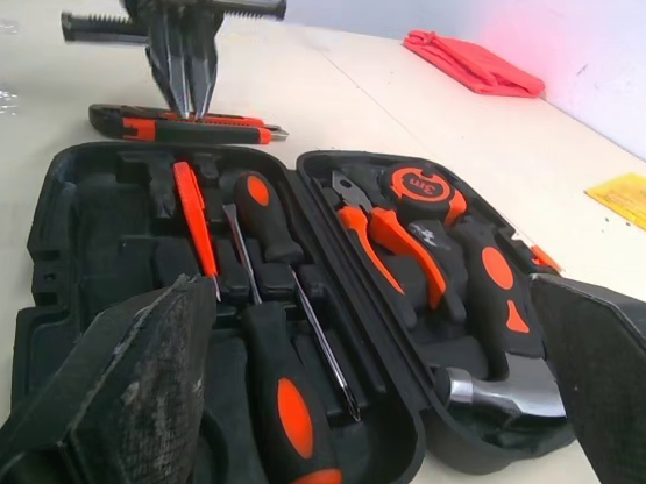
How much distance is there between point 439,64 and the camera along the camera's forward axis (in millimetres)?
781

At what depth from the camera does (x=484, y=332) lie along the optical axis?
24.4 centimetres

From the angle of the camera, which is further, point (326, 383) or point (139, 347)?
point (326, 383)

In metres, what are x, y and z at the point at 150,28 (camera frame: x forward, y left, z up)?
(0.267, 0.099, 0.122)

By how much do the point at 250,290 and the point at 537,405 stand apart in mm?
147

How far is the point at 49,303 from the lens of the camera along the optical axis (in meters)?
0.194

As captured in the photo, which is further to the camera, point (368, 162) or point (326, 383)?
point (368, 162)

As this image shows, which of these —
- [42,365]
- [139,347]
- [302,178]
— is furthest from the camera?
[302,178]

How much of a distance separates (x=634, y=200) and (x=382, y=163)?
34.3 centimetres

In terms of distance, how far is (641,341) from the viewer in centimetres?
6.2

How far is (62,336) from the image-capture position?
7.20 inches

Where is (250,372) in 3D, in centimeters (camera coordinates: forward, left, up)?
(19.2, 3.0, -5.5)

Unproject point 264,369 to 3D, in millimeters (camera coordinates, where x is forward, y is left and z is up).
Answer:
(189, 24, -53)

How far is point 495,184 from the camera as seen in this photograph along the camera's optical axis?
1.459 feet

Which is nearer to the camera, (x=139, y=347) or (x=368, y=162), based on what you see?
(x=139, y=347)

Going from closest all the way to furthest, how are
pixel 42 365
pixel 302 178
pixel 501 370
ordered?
pixel 42 365 → pixel 501 370 → pixel 302 178

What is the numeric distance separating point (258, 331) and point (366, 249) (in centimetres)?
8.8

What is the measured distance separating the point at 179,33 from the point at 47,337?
18.5cm

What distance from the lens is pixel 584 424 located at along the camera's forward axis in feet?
0.247

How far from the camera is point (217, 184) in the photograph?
11.47 inches

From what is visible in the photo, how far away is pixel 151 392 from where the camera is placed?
0.065 metres

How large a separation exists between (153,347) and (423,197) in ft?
0.924

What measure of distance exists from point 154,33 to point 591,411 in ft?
0.927
